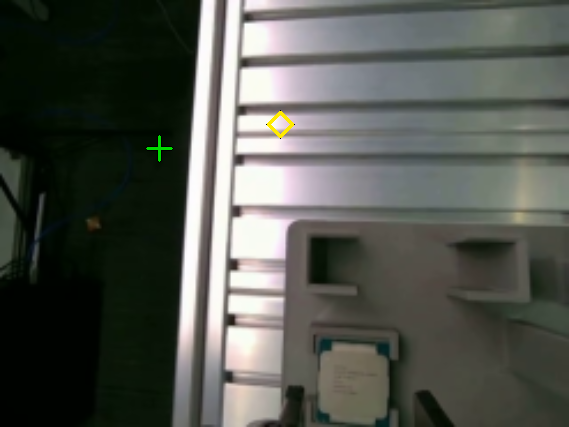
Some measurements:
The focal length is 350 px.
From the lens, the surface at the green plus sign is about 113.1 cm away.
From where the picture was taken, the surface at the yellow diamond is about 25.6 cm away.
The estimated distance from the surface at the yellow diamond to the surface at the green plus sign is 97.5 cm.
